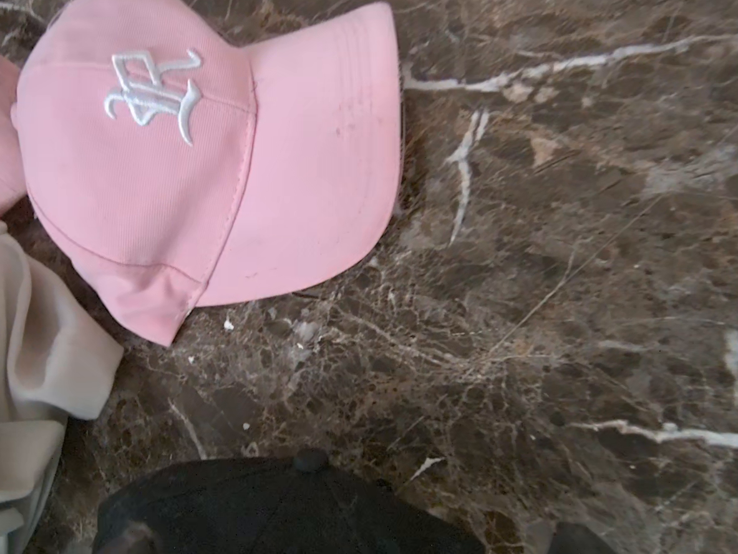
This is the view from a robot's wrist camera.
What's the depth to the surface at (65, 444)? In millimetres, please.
262mm.
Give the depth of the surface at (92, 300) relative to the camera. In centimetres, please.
28.6cm.
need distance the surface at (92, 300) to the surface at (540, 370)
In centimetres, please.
28.9cm.
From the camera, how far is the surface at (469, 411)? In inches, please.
7.8in.
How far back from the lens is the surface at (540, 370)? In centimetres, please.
19.3cm.
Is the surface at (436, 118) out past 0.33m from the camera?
No.
